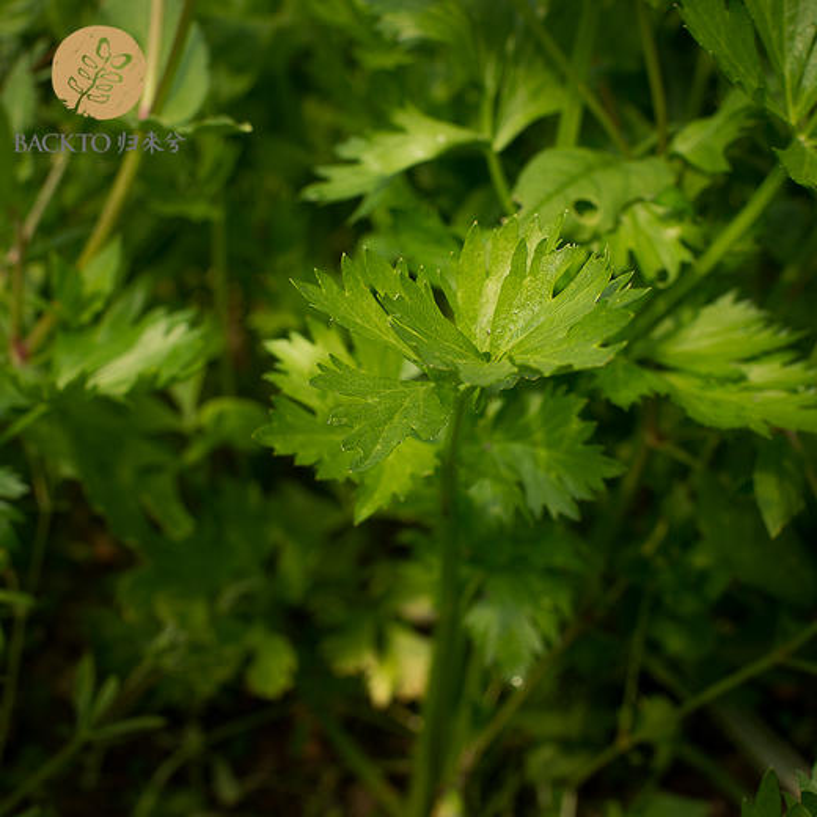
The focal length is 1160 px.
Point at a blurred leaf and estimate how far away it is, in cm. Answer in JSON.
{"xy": [387, 154], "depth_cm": 30.5}
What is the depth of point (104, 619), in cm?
42.2
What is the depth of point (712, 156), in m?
0.283
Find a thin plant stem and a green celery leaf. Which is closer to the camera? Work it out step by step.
Thin plant stem: pixel (530, 685), depth ≈ 38.4 cm
Green celery leaf: pixel (533, 302), depth ≈ 24.1 cm
Comparison: 24.1 < 38.4
Closer to the camera: green celery leaf
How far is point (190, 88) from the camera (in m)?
0.329
